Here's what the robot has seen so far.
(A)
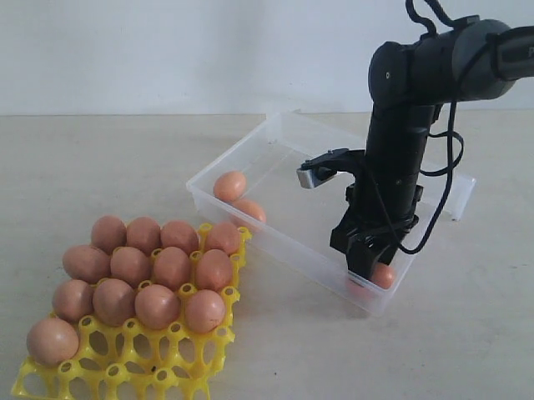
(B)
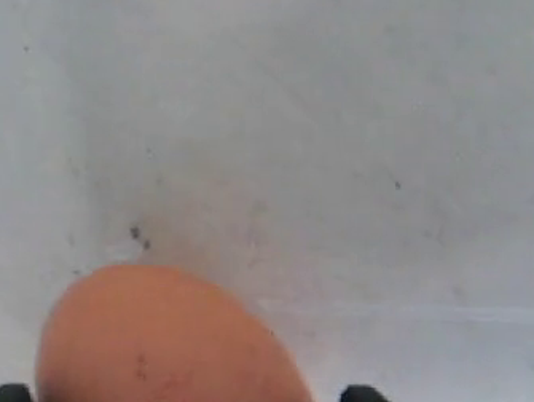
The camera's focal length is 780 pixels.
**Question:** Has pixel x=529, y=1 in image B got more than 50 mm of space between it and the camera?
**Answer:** yes

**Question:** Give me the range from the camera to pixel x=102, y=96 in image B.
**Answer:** 136 mm

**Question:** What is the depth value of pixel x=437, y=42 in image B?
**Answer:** 123 mm

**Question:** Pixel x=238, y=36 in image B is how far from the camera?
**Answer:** 127 mm

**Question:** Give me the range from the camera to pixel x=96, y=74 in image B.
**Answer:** 134 mm

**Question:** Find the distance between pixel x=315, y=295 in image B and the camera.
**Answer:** 145 mm

